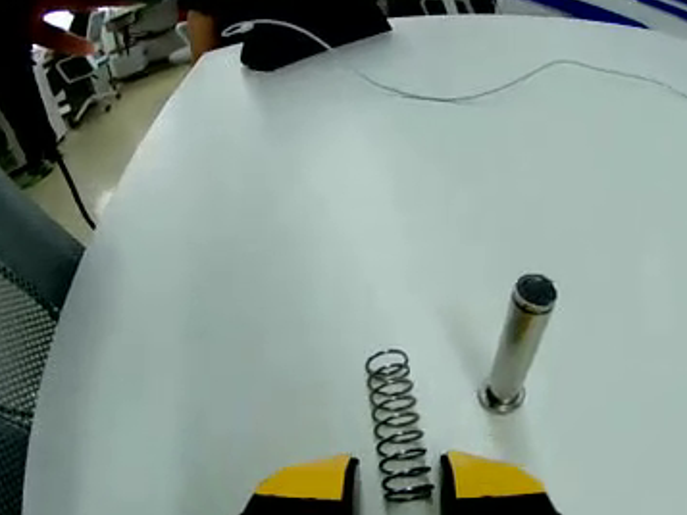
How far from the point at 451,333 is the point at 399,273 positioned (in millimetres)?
39

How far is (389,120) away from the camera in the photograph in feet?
0.975

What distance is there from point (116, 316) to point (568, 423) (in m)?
0.209

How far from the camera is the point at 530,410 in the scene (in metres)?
0.123

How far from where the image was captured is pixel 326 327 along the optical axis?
164 mm

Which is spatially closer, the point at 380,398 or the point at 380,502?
the point at 380,502

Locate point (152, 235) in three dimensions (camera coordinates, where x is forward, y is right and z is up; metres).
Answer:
(0.232, -0.118, 0.014)

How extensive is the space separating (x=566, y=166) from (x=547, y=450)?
0.187 m

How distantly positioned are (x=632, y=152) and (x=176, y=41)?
467.8 centimetres

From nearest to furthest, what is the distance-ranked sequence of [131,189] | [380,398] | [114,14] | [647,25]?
[380,398] < [131,189] < [647,25] < [114,14]

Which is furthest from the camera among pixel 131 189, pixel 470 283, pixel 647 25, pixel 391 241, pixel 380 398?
pixel 647 25

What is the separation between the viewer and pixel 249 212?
232mm

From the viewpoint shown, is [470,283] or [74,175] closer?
[470,283]

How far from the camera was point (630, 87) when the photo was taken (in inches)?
13.14

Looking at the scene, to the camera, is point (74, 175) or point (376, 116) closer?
point (376, 116)

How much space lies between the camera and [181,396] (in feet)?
0.487

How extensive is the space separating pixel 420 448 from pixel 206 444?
3.02 inches

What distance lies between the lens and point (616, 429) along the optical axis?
109 mm

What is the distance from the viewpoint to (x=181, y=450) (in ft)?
0.430

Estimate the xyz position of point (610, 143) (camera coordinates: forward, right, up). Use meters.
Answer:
(0.246, 0.195, 0.088)

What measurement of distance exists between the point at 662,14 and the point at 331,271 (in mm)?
2794

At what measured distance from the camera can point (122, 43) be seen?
358.4cm

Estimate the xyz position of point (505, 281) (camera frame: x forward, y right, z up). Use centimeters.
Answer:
(16.8, 7.0, -1.1)
